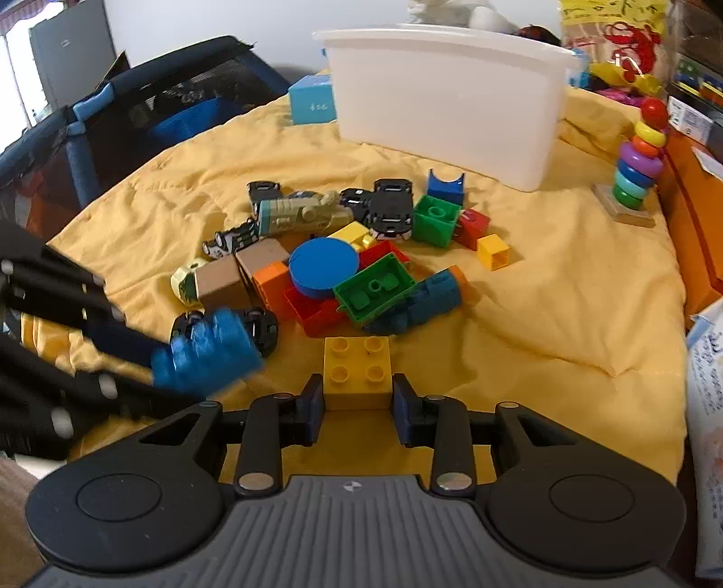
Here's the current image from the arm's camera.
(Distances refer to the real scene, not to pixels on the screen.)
Query: Between the spot at pixel (522, 419) and the spot at pixel (474, 371), what's the distance? Reply in plain English.
Result: Between the spot at pixel (522, 419) and the spot at pixel (474, 371), the distance is 8.3 centimetres.
Query: Is the spot at pixel (149, 367) less than 24 centimetres out from the lens? Return a boolean.
Result: true
Query: With the spot at pixel (149, 450) as zero, what's the depth of the spot at pixel (158, 291)? Reply in plain English.
Result: Relative to the spot at pixel (149, 450), the spot at pixel (158, 291) is further back by 15.6 centimetres.
